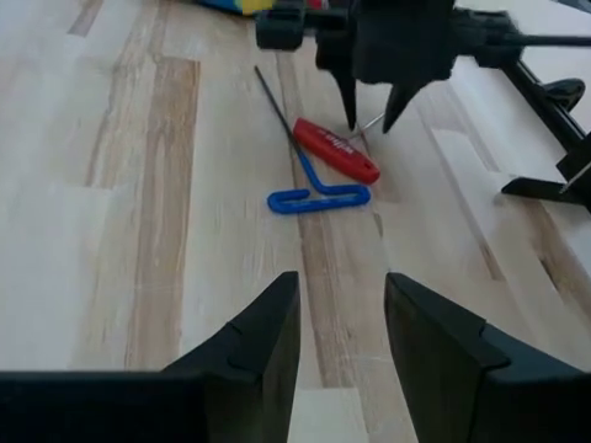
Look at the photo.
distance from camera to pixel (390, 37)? 8.9 inches.
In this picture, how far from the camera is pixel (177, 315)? 7.9 inches.
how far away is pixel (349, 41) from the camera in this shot 10.7 inches.
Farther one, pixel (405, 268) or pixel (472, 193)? Pixel (472, 193).
